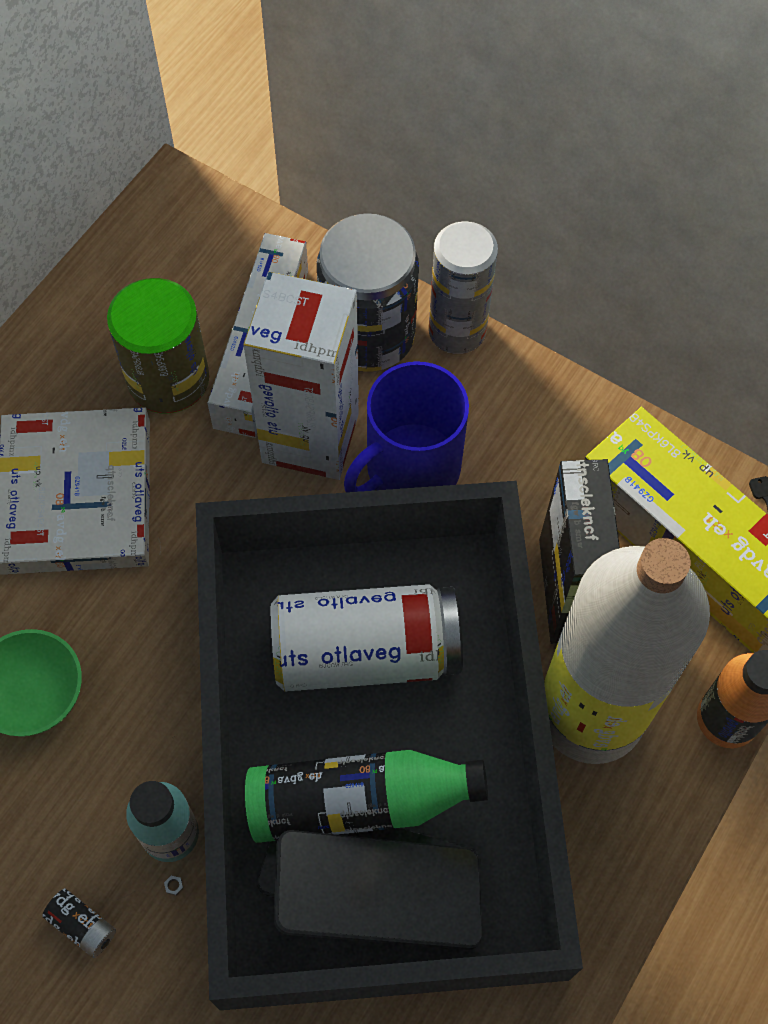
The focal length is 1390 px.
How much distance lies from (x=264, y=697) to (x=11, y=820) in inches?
8.57

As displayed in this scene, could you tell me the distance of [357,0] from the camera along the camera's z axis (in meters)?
1.343

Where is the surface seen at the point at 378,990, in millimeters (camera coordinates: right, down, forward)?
(-4, 341, 990)

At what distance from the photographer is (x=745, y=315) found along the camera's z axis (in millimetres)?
1392

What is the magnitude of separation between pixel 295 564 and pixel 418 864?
276 mm

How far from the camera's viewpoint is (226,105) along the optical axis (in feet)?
8.269

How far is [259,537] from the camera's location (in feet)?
3.789

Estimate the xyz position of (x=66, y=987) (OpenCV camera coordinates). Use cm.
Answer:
(-23.6, 35.3, 103.2)

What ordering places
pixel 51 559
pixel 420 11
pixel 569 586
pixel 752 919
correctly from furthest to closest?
pixel 752 919, pixel 420 11, pixel 51 559, pixel 569 586

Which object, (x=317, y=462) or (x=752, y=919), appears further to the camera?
(x=752, y=919)

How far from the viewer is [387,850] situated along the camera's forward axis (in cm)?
103.7

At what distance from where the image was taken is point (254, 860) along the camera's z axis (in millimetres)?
1069

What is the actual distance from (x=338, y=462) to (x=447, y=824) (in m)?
0.314

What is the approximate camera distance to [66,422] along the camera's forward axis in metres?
1.204

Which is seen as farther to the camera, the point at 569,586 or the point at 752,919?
the point at 752,919

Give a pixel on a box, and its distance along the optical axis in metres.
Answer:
(575, 534), 1.027 metres

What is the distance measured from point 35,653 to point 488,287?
485mm

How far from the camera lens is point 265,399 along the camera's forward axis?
1109 millimetres
